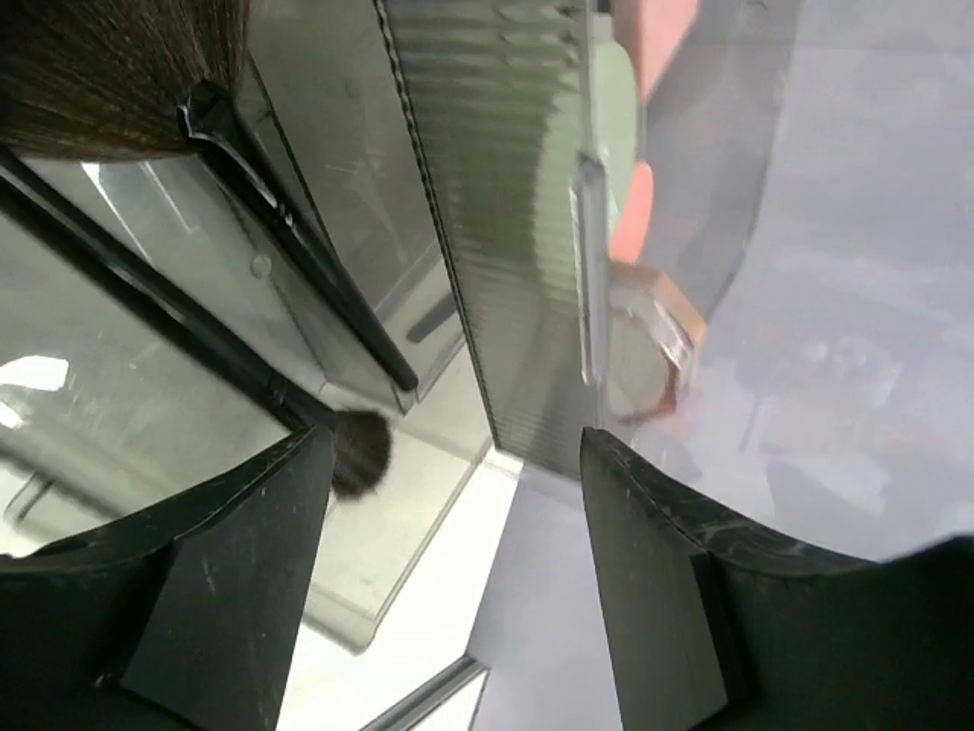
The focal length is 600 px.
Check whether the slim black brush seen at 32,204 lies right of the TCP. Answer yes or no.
No

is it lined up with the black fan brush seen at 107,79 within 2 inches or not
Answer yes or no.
No

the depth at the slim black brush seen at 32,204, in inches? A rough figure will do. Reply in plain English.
The slim black brush seen at 32,204 is at a depth of 5 inches.

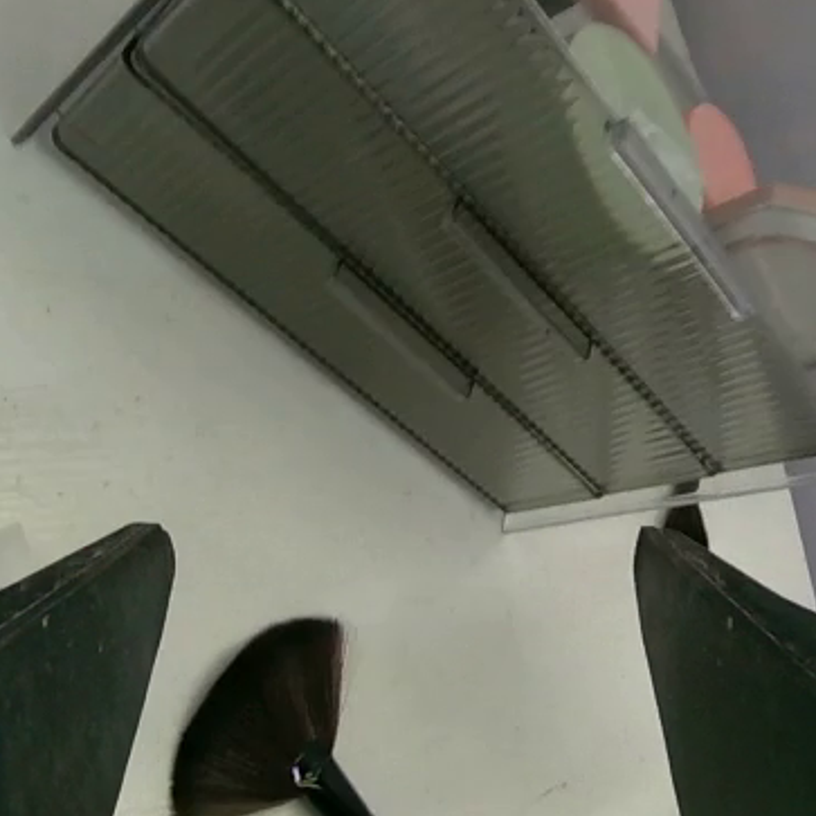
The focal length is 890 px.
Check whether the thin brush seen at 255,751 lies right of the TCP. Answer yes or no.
No

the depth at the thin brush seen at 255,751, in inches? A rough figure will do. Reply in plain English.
The thin brush seen at 255,751 is at a depth of 11 inches.

